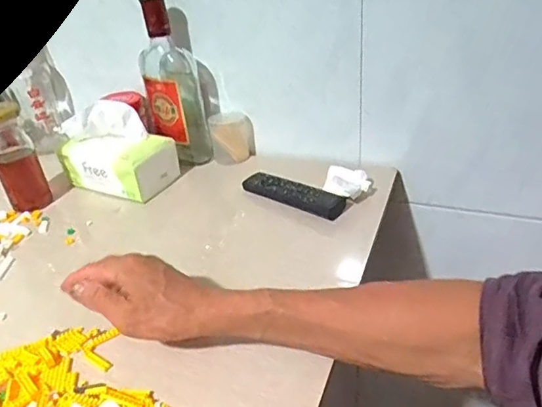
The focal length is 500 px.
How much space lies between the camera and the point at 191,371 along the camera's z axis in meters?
0.445

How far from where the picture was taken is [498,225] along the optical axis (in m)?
0.723

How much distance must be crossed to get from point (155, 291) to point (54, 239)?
0.293 metres

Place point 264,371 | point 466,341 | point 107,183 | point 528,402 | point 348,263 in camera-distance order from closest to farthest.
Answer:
point 528,402
point 466,341
point 264,371
point 348,263
point 107,183

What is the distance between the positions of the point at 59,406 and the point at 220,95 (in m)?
0.496

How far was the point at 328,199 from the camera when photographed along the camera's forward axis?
62.6 centimetres

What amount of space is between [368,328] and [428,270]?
46.5cm

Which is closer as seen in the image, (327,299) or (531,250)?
(327,299)

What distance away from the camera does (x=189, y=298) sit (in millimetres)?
420

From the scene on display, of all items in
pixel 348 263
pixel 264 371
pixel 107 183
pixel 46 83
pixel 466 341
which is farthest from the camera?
pixel 46 83

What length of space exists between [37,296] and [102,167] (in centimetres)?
21.3

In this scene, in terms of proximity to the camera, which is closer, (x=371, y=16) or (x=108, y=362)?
(x=108, y=362)

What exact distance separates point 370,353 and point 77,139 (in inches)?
21.11

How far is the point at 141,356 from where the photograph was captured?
1.522 feet

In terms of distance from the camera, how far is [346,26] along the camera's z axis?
2.106ft

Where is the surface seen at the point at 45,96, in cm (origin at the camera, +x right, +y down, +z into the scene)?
(-39.3, -18.7, 87.6)

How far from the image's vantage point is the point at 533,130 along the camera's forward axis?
2.368ft

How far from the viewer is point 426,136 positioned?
0.769m

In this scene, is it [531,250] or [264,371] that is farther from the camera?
[531,250]

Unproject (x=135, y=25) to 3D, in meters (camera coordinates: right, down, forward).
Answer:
(-0.208, -0.273, 0.772)

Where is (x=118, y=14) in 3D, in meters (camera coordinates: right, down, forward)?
(-0.235, -0.291, 0.772)

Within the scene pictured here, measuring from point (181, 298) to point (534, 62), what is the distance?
1.545 ft

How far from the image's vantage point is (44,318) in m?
0.525
